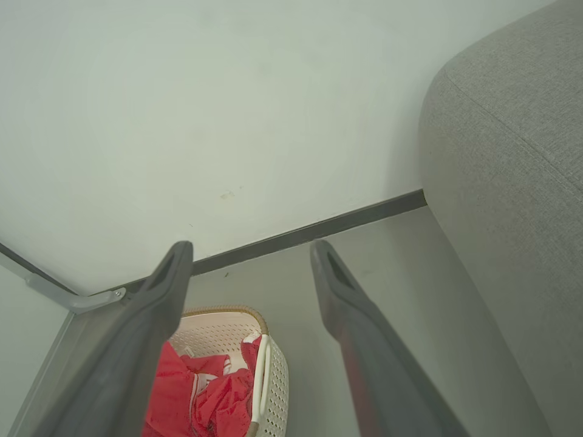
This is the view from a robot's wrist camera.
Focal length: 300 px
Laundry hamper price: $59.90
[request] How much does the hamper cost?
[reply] The hamper costs $59.90.
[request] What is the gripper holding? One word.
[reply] Nothing
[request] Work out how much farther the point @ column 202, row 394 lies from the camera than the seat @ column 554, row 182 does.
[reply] 25.9 cm
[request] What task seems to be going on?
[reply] The gripper seems to be handling laundry with a basket.
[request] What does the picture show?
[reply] A gripper's two fingers are seen above a grey floor, with a light woven-look basket of red fabric, a pale wall and a grey upholstered piece of furniture.
